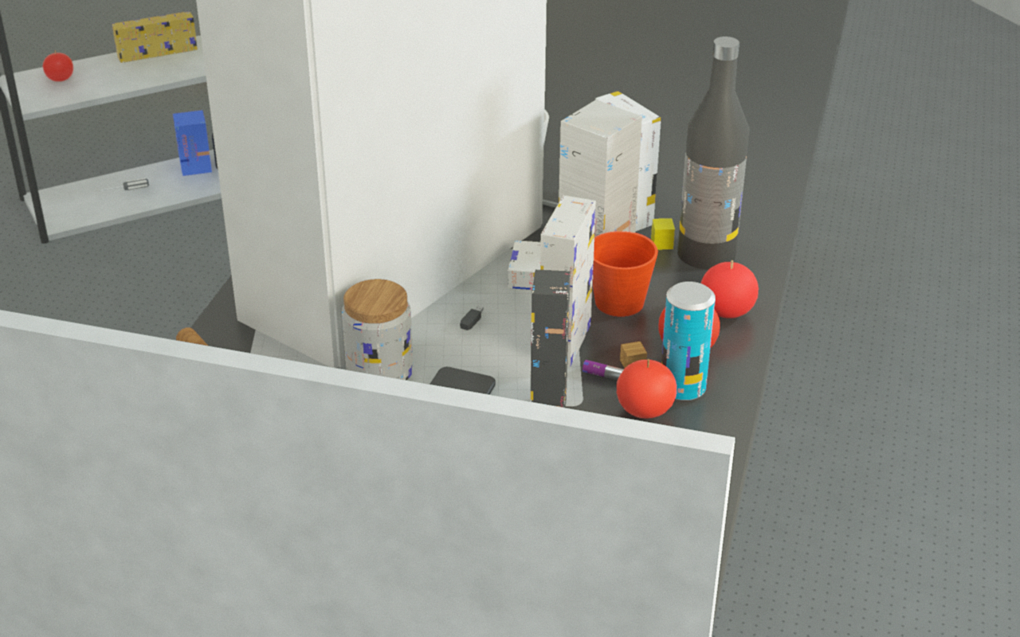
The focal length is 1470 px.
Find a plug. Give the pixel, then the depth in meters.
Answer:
[471, 318], 1.795 meters

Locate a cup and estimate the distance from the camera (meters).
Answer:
(621, 271), 1.766 meters

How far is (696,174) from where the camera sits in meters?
1.84

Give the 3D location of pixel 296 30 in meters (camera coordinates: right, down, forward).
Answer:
(-0.215, -0.291, 1.490)

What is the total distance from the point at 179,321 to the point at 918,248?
5.353ft

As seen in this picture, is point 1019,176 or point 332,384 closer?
point 332,384

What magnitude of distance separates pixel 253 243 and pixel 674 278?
0.54 m

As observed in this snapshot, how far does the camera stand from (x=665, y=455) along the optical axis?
1.10 metres

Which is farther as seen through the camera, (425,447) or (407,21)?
(407,21)

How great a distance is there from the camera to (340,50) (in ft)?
5.02

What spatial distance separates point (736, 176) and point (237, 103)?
62.4cm

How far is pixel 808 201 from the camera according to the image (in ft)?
11.41

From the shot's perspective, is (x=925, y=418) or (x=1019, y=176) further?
(x=1019, y=176)

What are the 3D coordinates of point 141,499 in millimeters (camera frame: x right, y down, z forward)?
(-322, 158, 1289)

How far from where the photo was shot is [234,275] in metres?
1.77

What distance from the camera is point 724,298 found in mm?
1777

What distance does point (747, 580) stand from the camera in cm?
246.9

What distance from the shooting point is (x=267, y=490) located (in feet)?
4.07

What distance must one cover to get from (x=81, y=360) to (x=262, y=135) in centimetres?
46.6
